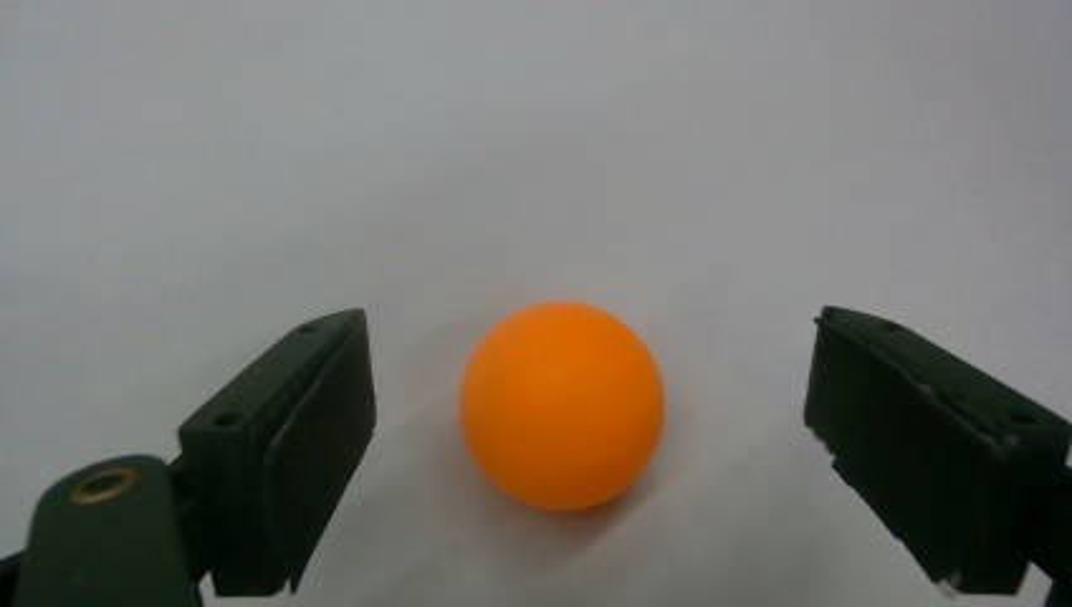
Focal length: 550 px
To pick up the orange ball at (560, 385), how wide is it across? Approx. 3.7 centimetres
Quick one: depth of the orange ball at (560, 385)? Approx. 9.5 centimetres
